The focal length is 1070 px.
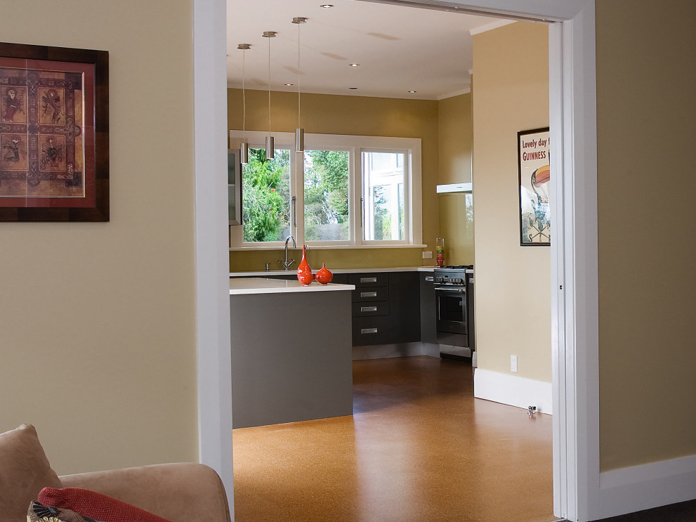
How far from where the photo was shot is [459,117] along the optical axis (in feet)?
35.1

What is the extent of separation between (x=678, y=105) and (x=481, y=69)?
3258 millimetres

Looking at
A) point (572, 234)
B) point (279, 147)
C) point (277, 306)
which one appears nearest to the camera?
point (572, 234)

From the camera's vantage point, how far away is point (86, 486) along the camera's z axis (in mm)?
2458

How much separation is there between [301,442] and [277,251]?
4213 mm

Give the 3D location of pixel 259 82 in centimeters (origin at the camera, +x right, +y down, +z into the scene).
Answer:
(-77, -163, 1000)

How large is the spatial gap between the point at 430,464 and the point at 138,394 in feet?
7.42

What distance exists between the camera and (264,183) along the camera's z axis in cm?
1024

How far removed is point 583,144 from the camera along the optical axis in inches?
170

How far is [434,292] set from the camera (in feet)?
33.3

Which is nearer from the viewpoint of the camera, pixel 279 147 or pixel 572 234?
pixel 572 234

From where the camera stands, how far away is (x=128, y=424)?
3.61m

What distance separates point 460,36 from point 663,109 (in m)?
3.37

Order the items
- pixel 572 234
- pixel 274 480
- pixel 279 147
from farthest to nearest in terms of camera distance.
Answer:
pixel 279 147 > pixel 274 480 > pixel 572 234

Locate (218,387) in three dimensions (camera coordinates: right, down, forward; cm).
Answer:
(-41, 42, 371)

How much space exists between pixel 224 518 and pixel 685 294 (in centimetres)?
275

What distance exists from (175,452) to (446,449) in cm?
249

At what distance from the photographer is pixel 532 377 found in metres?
7.11

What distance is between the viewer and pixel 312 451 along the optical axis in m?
6.02

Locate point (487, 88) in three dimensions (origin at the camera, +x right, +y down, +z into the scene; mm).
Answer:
(1011, -1254, 7676)

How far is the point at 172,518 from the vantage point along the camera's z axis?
98.7 inches

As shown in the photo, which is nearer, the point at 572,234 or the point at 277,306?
the point at 572,234
